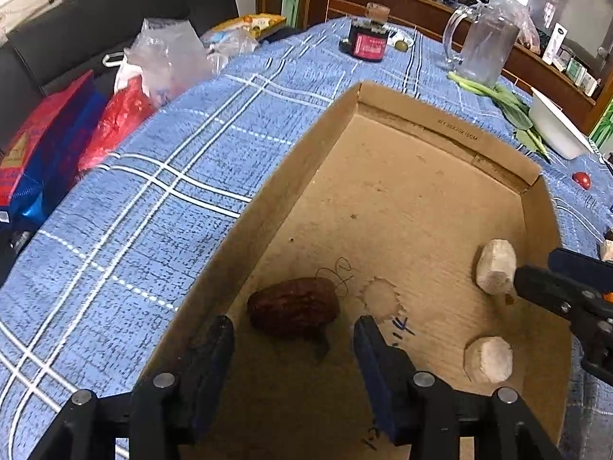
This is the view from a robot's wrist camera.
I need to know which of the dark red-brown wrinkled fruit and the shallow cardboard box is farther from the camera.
The shallow cardboard box is the more distant one.

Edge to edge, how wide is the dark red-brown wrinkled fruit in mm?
30 mm or so.

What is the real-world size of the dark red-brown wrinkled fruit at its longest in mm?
It measures roughly 45 mm.

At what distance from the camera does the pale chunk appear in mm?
About 154 mm.

